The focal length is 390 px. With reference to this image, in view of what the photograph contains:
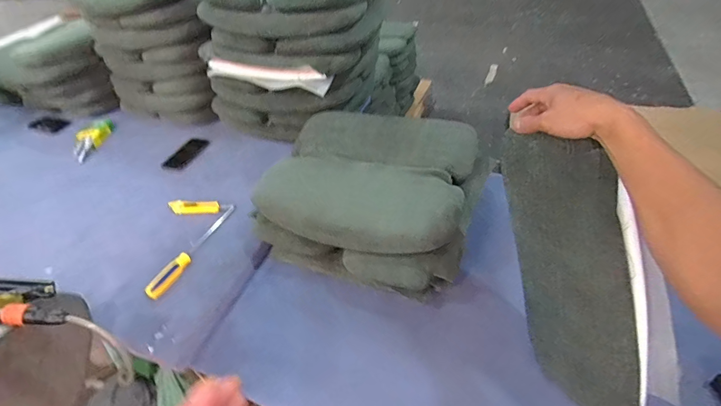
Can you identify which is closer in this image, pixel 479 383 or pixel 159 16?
pixel 479 383

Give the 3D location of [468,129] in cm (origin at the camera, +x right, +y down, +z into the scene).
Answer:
(26.8, -18.3, 97.3)

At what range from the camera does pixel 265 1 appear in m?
0.98

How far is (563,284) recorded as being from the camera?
55.9cm

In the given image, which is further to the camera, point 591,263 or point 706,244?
point 591,263

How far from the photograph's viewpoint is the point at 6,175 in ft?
4.13

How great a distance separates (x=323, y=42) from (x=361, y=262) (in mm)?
591

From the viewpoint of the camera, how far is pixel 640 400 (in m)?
0.50

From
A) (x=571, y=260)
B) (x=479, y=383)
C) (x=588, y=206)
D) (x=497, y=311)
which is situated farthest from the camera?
(x=497, y=311)

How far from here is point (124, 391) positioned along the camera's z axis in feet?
2.76

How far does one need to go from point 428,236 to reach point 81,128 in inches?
52.53

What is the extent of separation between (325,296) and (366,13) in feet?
2.76

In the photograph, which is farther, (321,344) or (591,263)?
(321,344)

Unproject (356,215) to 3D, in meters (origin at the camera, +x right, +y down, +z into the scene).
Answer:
(-0.008, 0.026, 0.788)

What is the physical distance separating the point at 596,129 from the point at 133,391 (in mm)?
996

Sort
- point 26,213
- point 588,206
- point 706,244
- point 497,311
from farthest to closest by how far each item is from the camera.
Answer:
point 26,213
point 497,311
point 588,206
point 706,244

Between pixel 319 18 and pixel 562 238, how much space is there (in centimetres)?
77.6

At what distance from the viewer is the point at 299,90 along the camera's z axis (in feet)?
3.58

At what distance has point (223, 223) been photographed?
1.00 m

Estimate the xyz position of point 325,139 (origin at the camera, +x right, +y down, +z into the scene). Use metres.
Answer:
(-0.089, -0.160, 0.993)

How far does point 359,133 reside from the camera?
101.9 cm

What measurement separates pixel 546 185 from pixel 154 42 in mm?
1244

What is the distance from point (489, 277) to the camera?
2.759 feet
